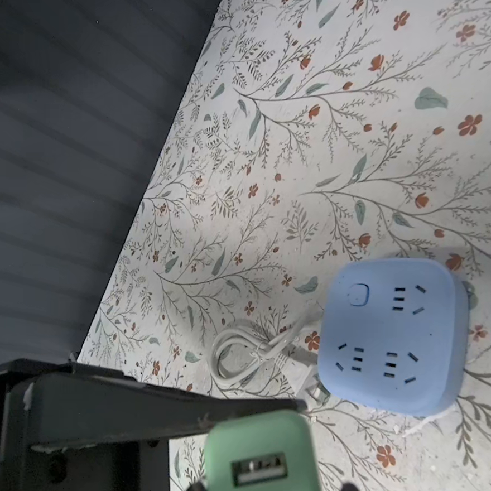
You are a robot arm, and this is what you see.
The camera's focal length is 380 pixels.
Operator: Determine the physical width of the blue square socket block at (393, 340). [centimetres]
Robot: 10.3 cm
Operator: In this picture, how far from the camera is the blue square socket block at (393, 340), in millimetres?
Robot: Approximately 252 mm.
